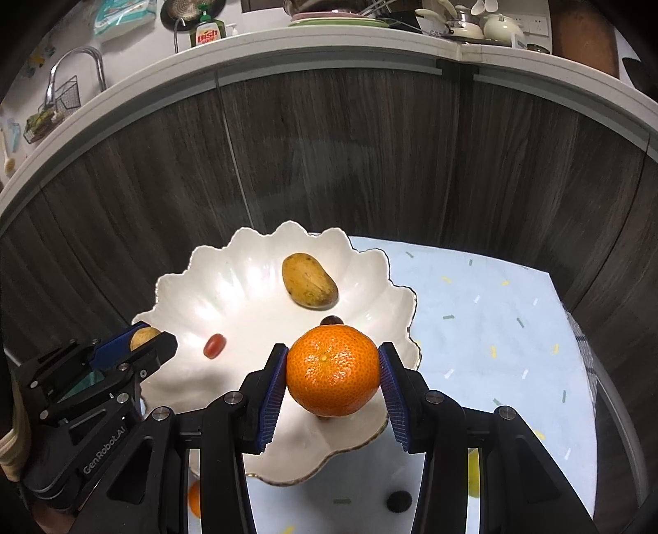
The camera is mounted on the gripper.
So how long's the yellow-green fruit located at (311, 288), in centimeters?
7.4
The white scalloped plate located at (231, 291) to the yellow-green fruit located at (311, 288), how far, in centimeters?
11.0
Does the yellow-green fruit located at (311, 288) measure less than 3 centimetres from side to side? Return a boolean.
false
